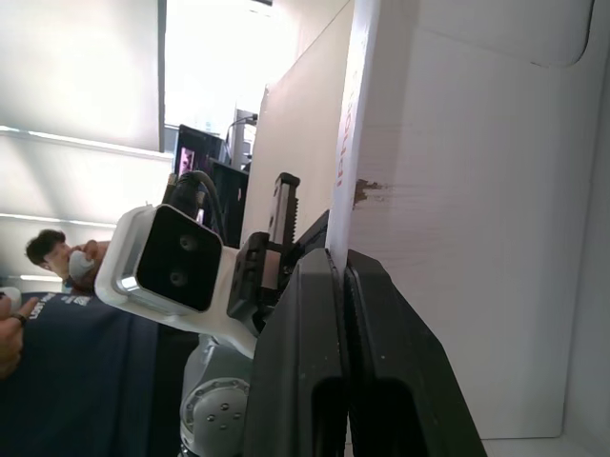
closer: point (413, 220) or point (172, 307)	Point (413, 220).
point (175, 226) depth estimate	6.6 inches.
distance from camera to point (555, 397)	6.4 inches.
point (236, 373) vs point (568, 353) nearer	Point (568, 353).
